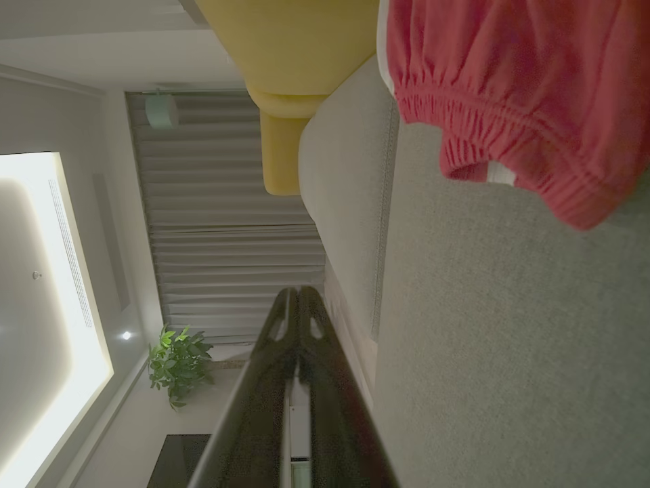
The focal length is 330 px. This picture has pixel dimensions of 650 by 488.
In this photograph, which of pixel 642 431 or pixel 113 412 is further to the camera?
pixel 113 412

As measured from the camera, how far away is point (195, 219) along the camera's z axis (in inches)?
143.24

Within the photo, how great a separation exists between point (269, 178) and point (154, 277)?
190.2cm

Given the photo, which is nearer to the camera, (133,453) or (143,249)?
(133,453)

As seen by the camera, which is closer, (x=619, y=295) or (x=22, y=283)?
(x=619, y=295)

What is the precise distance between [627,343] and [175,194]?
3.877 metres

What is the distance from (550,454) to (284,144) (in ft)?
9.005

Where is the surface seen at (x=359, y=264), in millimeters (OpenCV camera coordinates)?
(66, 42, 666)

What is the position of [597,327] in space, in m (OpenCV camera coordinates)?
(0.106, 0.033, 0.135)

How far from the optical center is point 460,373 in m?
0.225

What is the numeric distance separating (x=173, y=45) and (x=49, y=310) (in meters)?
1.920

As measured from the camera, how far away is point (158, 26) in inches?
61.46

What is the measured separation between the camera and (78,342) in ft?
7.844

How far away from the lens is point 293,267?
12.759 feet

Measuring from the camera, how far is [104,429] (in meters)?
2.643

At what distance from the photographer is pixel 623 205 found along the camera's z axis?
0.418 ft

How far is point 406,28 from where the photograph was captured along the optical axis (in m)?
0.169

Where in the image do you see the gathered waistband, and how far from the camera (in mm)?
[511,145], 122 mm
